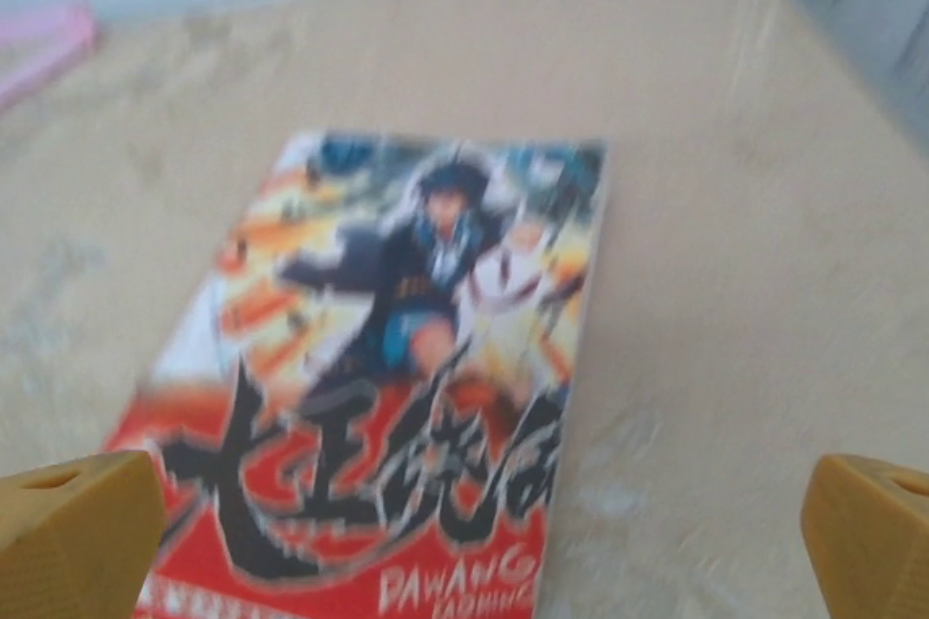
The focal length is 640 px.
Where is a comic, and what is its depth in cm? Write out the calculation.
Location: (348, 406)
Edges: (140, 385), (566, 401)
Size in pixels = √((566 − 140)² + (401 − 385)²) = 426 px
Physical size ≈ 15.8 cm
Depth = focal length × physical size / size in pixels = 640 × 15.8 / 426 = 23.7 cm
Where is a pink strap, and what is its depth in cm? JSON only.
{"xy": [70, 25], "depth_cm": 44.1}
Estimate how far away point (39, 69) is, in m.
0.385
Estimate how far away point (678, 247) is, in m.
0.262
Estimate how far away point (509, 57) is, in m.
0.356
